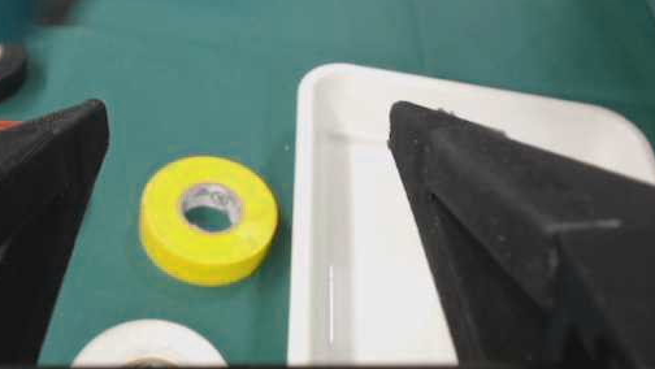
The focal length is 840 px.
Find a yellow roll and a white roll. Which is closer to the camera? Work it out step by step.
Yellow roll: pixel (208, 217), depth ≈ 46.2 cm
White roll: pixel (148, 344), depth ≈ 38.2 cm
Comparison: 38.2 < 46.2
Closer: white roll
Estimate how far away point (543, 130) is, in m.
0.528
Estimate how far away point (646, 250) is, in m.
0.082
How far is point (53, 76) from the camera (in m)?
0.522
